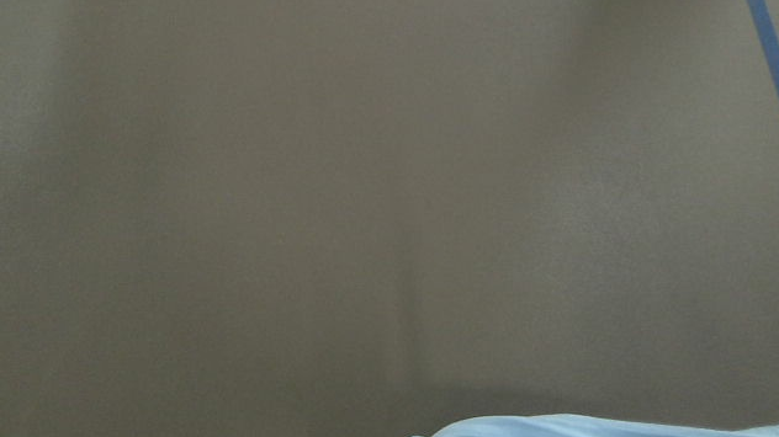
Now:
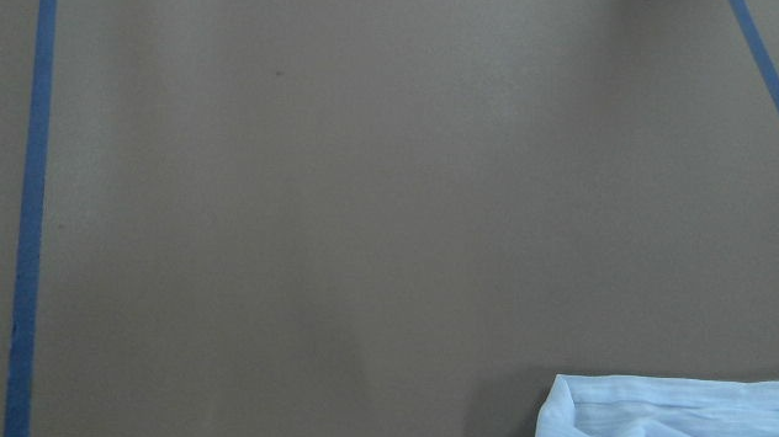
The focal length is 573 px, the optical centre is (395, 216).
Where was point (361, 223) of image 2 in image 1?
[287, 148]
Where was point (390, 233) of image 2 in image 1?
[315, 161]
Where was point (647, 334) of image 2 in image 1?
[580, 303]
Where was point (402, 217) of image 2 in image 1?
[332, 147]
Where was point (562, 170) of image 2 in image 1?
[517, 121]
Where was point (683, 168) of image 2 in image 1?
[654, 134]
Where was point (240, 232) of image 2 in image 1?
[159, 141]
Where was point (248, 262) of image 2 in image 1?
[159, 172]
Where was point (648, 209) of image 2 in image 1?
[606, 173]
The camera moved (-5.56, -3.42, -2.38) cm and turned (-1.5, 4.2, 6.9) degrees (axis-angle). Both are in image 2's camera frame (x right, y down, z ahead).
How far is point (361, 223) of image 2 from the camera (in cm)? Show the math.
Same point in image 1: (287, 148)
Lens distortion: small
With the camera's turn undone = (287, 148) rotated by (1.5, -4.2, -6.9) degrees = (234, 148)
Parallax in x = 234 - 361 = -127 px
Pixels from centre = 234 - 395 = -161 px
Depth = (focal length * move right - pixels from centre * move ahead) / parallax = (573 * (-5.56) - (-161) * (-2.38)) / (-127) = (-3185.88 - 383.18) / (-127) = -3569.06 / (-127) = 28.1 cm
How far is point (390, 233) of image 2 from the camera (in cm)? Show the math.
Same point in image 1: (315, 161)
Lens distortion: small
With the camera's turn undone = (315, 161) rotated by (1.5, -4.2, -6.9) degrees = (264, 158)
Parallax in x = 264 - 390 = -126 px
Pixels from centre = 264 - 395 = -131 px
Depth = (focal length * move right - pixels from centre * move ahead) / parallax = (573 * (-5.56) - (-131) * (-2.38)) / (-126) = (-3185.88 - 311.78) / (-126) = -3497.66 / (-126) = 27.8 cm
